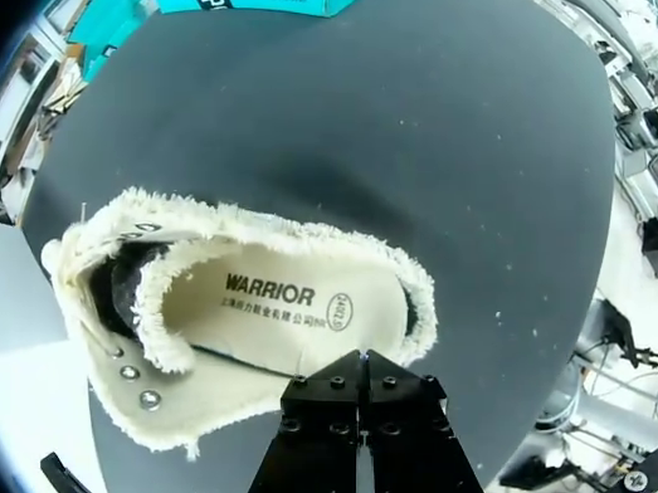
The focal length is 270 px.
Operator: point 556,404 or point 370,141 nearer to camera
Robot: point 370,141
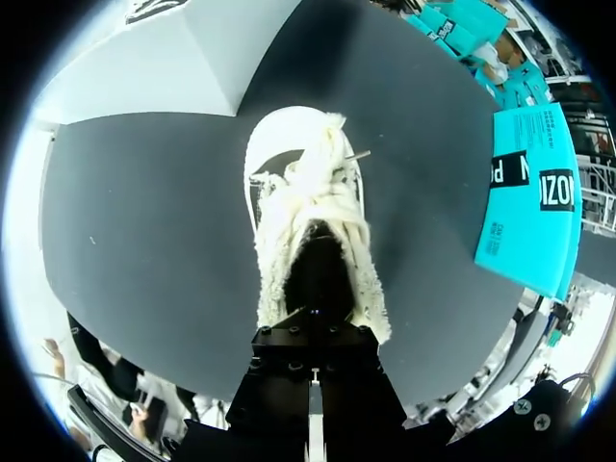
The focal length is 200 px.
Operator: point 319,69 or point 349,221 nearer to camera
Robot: point 349,221
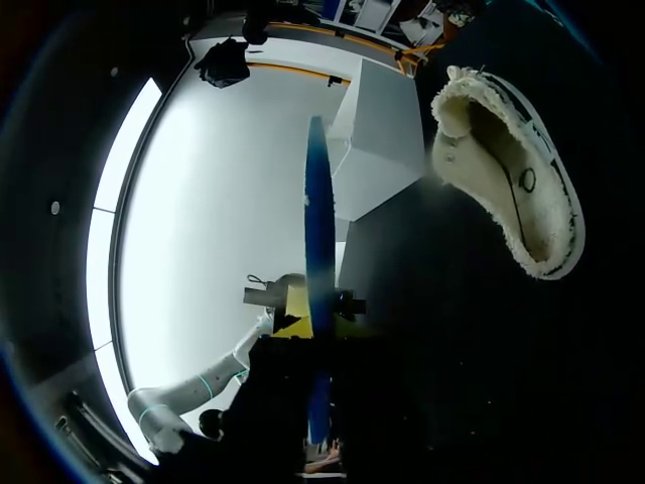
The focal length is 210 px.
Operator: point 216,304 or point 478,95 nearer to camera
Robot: point 478,95
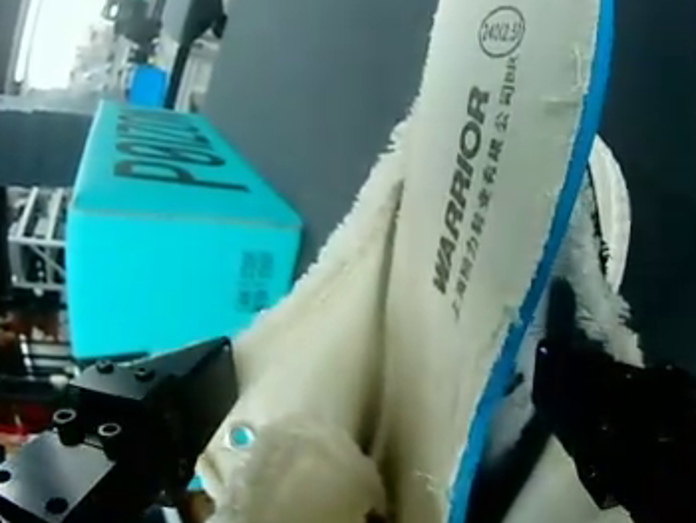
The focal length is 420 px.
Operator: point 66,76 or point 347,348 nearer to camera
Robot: point 347,348
